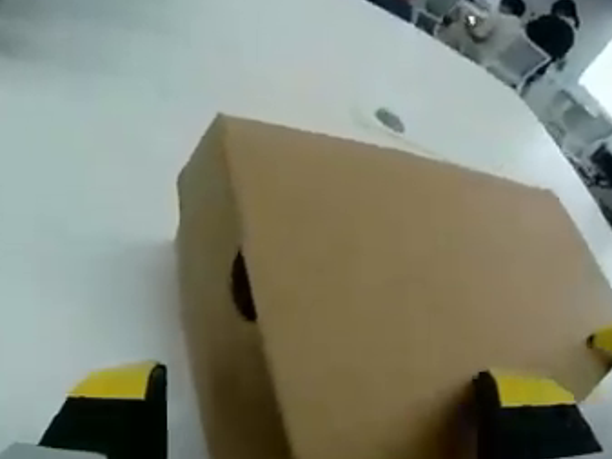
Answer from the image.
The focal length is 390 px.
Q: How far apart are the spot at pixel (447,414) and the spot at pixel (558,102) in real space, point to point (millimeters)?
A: around 4267 millimeters
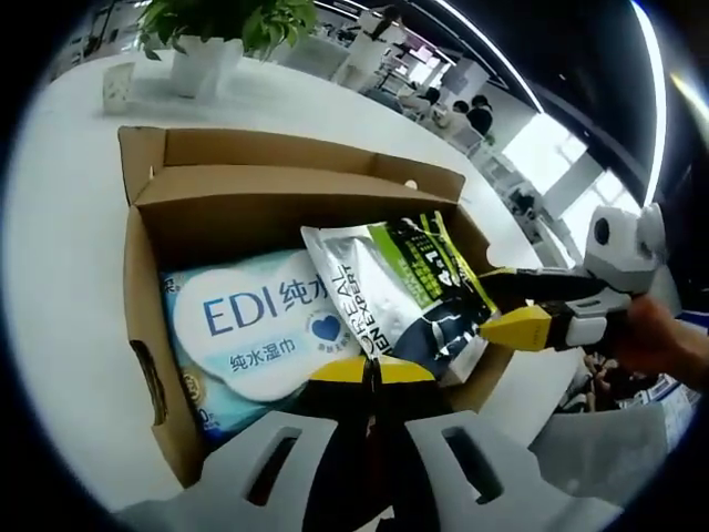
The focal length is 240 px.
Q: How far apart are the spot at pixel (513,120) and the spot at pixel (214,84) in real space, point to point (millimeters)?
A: around 6841 millimeters
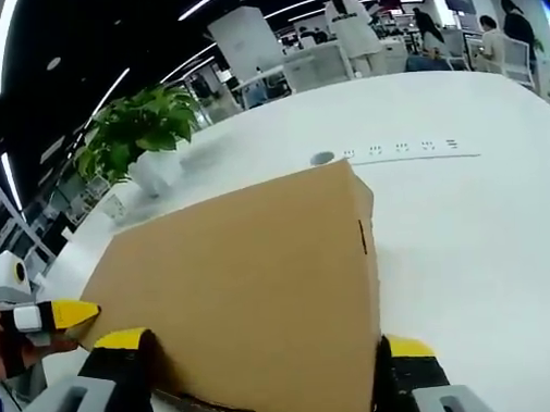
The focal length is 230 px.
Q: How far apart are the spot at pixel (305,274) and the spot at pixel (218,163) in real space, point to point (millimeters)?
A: around 509 millimeters
